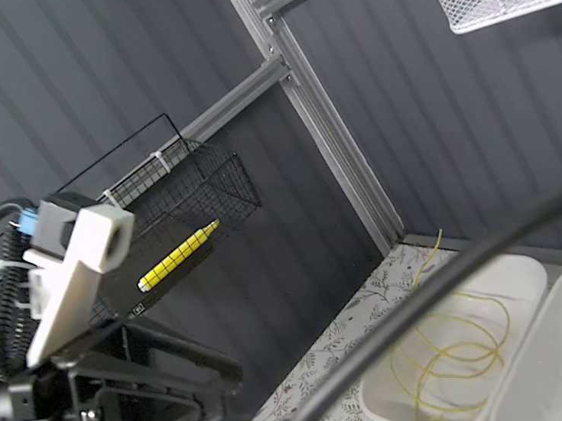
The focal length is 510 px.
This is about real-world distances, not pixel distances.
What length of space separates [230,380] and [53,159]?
20.00 inches

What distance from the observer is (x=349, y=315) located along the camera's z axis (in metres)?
0.861

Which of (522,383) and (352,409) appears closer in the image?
(522,383)

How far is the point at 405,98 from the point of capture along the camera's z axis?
0.758 m

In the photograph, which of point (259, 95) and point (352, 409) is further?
point (259, 95)

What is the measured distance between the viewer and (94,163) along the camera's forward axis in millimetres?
730

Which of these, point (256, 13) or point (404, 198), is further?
point (404, 198)

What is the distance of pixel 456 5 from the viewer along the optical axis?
0.440 m

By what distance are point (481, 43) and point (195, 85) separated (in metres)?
0.426

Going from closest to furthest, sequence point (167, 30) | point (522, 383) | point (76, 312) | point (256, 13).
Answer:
point (76, 312), point (522, 383), point (167, 30), point (256, 13)

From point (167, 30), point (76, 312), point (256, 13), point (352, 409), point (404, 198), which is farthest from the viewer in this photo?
point (404, 198)

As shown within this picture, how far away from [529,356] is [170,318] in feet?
1.618

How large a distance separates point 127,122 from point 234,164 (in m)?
0.181

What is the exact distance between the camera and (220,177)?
32.32 inches

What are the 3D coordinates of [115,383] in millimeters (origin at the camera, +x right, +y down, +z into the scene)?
(-85, 81, 268)

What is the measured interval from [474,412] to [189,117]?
0.538m

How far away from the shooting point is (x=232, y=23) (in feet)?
2.732

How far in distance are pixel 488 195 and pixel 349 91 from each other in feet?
0.858

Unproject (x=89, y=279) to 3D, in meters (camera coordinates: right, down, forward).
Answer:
(-0.107, 0.034, 0.287)

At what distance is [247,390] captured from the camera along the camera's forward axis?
86.9cm

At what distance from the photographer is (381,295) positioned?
2.796 ft

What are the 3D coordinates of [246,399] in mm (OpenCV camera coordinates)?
(-58, 283, 869)

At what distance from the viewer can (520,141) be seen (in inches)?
26.05
